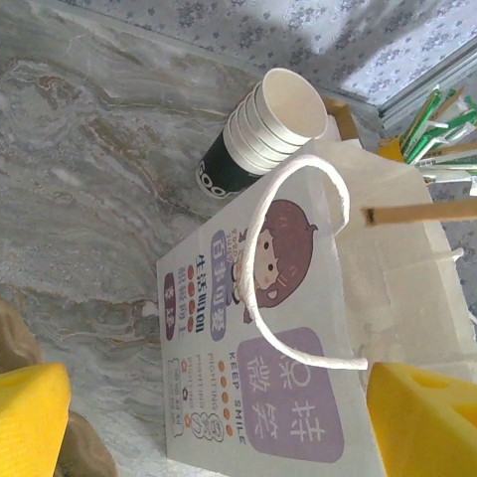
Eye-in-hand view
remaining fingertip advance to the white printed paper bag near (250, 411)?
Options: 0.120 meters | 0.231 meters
0.120 meters
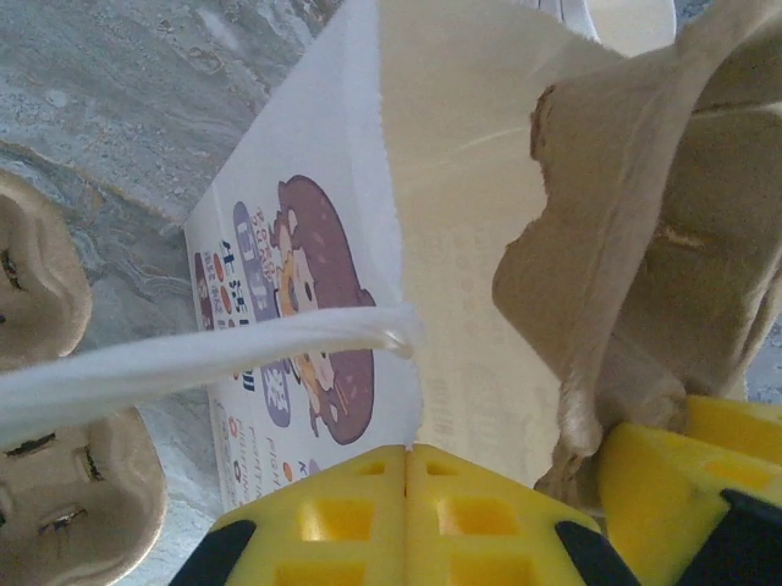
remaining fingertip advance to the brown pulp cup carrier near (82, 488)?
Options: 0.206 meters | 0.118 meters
0.118 meters
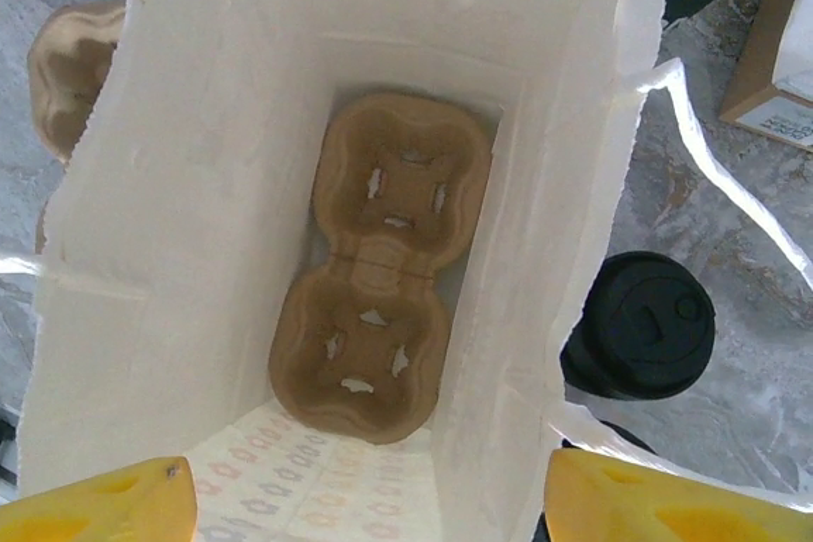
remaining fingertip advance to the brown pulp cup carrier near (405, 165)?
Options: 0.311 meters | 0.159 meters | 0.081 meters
0.311 meters
